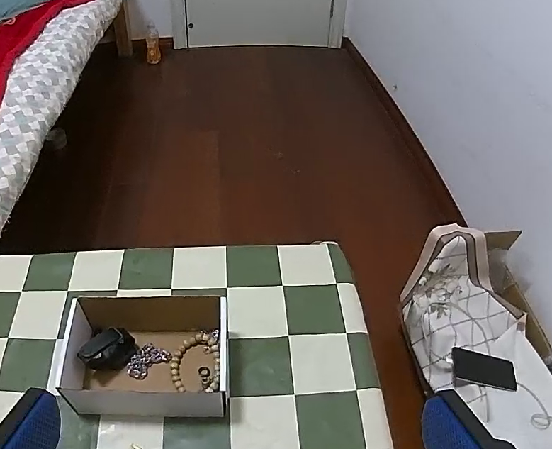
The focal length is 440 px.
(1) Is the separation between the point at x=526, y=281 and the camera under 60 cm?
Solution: no
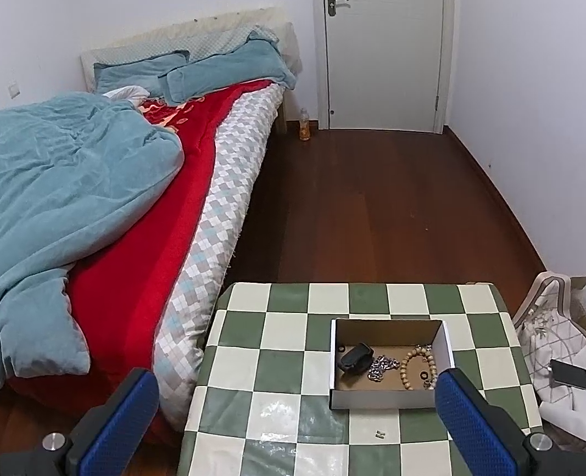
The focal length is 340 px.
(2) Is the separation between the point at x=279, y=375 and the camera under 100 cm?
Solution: yes
